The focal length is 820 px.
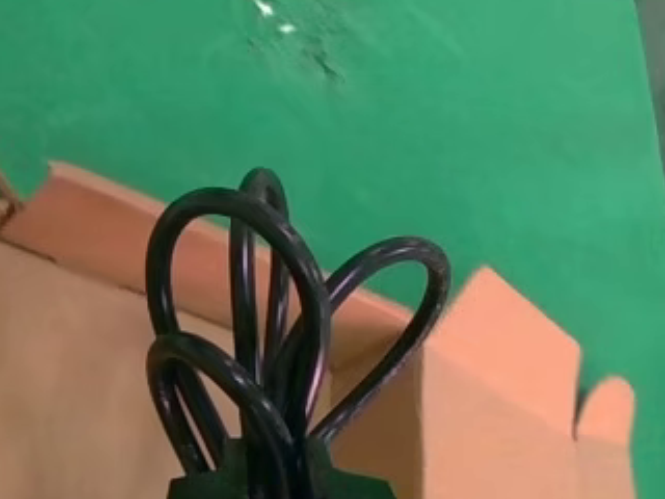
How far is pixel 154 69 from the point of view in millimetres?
386

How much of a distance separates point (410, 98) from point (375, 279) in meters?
0.133

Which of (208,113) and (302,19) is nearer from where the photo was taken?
(208,113)

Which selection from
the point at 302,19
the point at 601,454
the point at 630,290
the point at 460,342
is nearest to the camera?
the point at 460,342

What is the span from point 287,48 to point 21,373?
0.794 feet

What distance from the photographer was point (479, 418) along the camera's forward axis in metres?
0.398

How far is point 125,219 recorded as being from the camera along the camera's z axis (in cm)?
29.3

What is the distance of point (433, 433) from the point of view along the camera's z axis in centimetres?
35.7

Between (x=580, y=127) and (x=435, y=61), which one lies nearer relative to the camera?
(x=435, y=61)

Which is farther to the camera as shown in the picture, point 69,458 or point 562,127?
point 562,127

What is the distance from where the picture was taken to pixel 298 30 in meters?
0.464

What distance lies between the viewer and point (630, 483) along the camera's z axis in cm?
52.0

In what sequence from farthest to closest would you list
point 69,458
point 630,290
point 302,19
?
1. point 630,290
2. point 302,19
3. point 69,458

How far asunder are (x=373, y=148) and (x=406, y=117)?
4.3 centimetres

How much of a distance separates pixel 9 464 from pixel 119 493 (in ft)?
0.147

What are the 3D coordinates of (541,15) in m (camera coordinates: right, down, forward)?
(0.165, -0.187, 0.660)

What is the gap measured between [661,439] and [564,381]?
11.7 centimetres

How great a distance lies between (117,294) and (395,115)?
230 mm

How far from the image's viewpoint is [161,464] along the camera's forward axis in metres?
0.323

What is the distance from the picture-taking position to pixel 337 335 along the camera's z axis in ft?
1.216

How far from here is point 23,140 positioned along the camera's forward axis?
0.327 m

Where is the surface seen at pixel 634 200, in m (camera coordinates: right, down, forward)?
(0.226, -0.039, 0.650)

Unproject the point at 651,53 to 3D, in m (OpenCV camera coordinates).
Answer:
(1.100, -0.690, 2.946)
